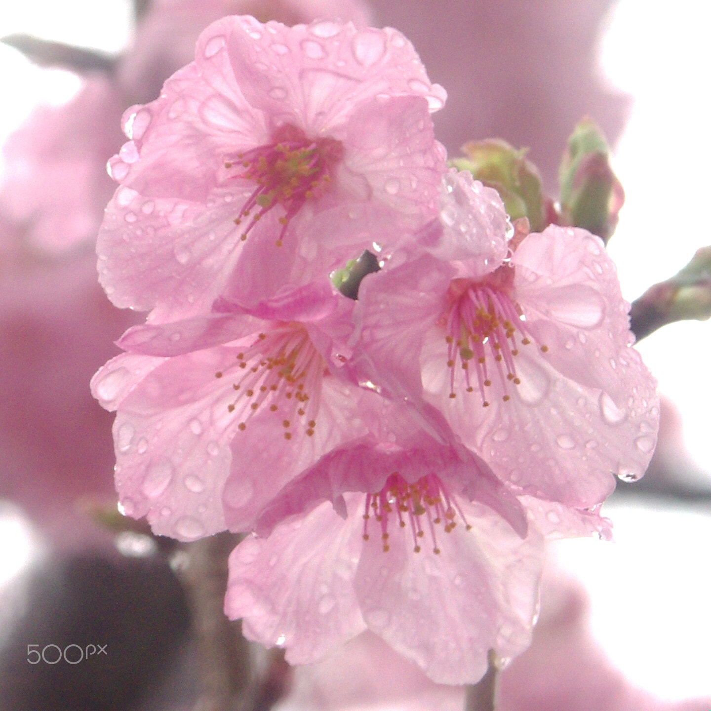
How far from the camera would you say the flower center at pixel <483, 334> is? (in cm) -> around 9.2 centimetres
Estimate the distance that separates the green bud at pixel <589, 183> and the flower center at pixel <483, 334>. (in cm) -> around 2.1 centimetres
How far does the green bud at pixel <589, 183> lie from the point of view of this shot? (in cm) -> around 10.3 centimetres
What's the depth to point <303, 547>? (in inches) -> around 3.8 inches
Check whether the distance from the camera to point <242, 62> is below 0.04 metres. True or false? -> false
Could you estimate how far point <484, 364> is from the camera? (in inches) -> around 3.6 inches
